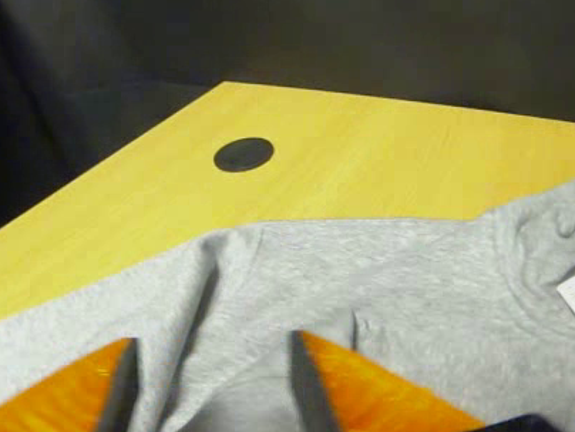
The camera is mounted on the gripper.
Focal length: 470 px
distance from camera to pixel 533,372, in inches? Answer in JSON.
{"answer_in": 6.8}
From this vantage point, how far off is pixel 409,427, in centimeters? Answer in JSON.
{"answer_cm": 9.0}
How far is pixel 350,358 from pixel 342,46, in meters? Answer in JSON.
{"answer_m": 0.389}
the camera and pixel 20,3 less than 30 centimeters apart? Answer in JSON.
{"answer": false}
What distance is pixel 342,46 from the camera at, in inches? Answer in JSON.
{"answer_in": 17.1}
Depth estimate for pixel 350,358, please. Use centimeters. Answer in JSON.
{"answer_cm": 12.8}
